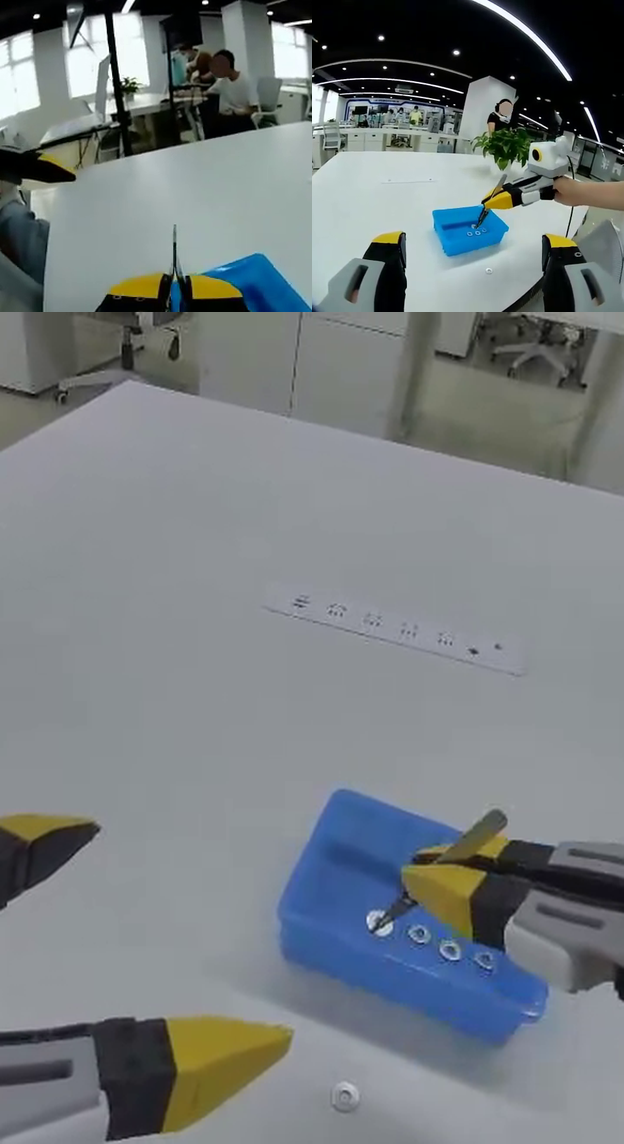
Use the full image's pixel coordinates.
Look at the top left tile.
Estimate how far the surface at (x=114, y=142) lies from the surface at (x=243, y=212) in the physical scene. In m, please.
2.18 m.

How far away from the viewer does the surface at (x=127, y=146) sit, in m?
0.97 m.

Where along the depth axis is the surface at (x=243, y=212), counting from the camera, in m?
0.39 m.

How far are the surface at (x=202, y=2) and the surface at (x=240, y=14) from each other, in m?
1.02 m.

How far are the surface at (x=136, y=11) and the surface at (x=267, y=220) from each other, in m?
4.68 m.

